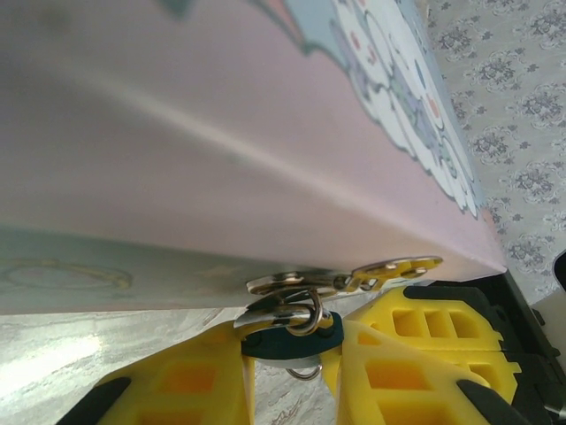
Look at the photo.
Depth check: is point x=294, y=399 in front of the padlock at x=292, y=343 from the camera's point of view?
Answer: nope
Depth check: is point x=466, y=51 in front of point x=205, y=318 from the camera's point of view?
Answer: nope
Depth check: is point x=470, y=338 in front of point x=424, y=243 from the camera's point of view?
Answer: nope
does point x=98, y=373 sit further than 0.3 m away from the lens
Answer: nope
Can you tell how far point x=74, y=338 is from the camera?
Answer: 0.126 m
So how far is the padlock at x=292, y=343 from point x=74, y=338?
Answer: 0.094 m
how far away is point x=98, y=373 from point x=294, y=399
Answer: 0.180 m
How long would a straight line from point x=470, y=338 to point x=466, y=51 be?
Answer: 0.591 m
